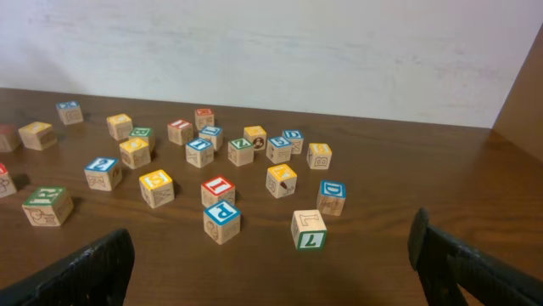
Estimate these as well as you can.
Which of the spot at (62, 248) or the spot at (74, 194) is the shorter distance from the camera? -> The spot at (62, 248) is in front.
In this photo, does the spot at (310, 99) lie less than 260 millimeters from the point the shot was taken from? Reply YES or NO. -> NO
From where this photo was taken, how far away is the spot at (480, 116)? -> Depth: 651 millimeters.
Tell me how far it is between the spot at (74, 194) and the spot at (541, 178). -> About 745 millimeters.
